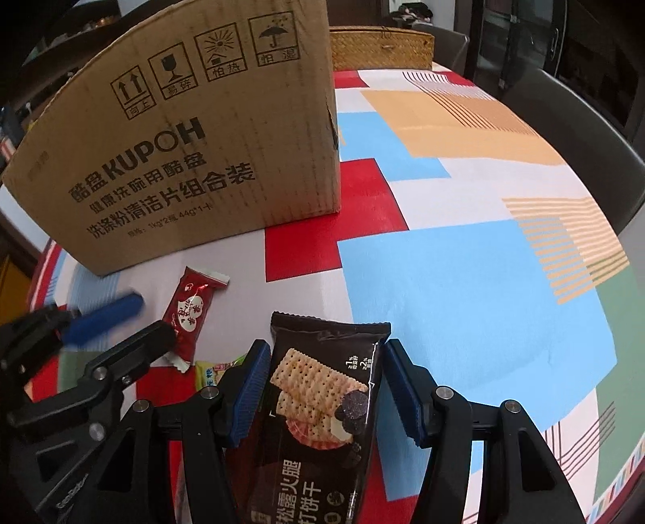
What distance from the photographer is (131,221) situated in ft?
0.41

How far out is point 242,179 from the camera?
0.406 feet

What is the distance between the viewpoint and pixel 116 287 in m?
0.16

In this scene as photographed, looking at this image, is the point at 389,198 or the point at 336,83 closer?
the point at 389,198

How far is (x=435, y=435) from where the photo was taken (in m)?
0.06

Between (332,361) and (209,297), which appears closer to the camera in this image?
(332,361)

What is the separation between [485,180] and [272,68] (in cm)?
19.9

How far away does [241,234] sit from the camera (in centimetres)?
16.8

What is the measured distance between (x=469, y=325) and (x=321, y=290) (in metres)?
0.09

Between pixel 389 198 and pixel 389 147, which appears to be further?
pixel 389 147

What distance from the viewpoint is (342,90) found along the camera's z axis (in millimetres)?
289

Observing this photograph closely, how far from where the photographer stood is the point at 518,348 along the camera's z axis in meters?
0.11

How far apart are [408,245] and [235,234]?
0.12 m

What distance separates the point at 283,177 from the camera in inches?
5.07

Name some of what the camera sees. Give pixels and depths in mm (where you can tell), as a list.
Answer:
- tall box (193,133): 90 mm
- wicker basket (381,46)
- red packet (191,310): 132 mm
- black cracker pack (318,403): 99 mm

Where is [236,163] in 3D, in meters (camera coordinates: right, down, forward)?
(-0.046, -0.059, 0.113)

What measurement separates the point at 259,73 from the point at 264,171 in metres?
0.06

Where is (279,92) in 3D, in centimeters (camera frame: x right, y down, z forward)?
(-2.0, -7.9, 8.3)
